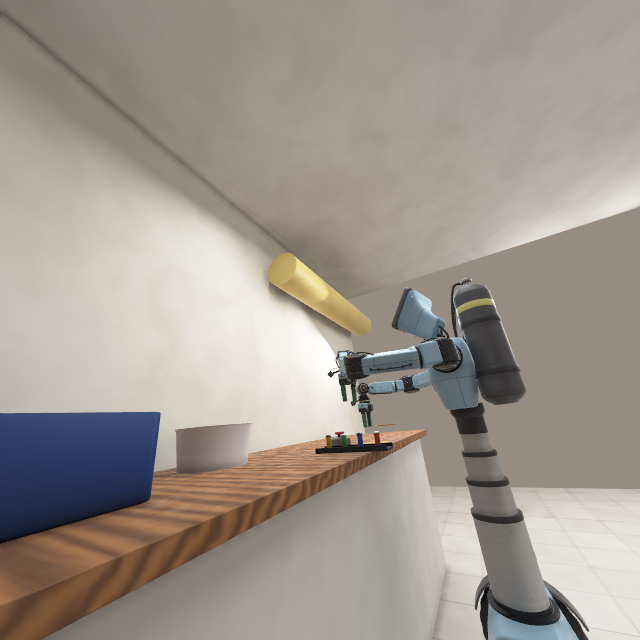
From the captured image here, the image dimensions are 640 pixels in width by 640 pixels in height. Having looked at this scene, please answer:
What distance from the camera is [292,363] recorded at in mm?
2289

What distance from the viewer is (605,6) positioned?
124.2cm

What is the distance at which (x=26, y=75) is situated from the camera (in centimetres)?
111.1

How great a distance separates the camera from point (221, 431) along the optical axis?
97.8 centimetres

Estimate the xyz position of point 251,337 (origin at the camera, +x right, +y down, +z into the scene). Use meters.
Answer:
(-0.499, 0.127, 1.915)

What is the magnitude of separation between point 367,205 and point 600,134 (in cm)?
164.7

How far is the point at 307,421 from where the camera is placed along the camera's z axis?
2260mm

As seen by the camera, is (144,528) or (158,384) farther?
(158,384)

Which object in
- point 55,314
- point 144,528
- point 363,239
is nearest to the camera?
point 144,528

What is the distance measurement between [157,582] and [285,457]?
790mm

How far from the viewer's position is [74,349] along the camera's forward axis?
1015 millimetres

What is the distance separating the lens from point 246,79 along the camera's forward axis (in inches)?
54.03

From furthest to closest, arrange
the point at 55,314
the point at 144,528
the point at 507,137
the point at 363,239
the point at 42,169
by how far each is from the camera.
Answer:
the point at 363,239
the point at 507,137
the point at 42,169
the point at 55,314
the point at 144,528

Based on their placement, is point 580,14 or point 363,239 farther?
point 363,239

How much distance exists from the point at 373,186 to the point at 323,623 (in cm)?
233.7

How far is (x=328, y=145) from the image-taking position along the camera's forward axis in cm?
173.9

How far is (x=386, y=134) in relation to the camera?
1.707 meters

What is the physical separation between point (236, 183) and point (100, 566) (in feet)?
6.966

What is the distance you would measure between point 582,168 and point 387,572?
10.040ft

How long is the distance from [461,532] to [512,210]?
294.1 cm

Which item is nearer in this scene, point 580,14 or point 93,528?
point 93,528

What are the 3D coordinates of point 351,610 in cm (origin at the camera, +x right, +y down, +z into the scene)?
(9.0, 82.7, 74.8)

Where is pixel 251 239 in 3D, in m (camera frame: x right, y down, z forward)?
(-0.582, -0.684, 2.233)
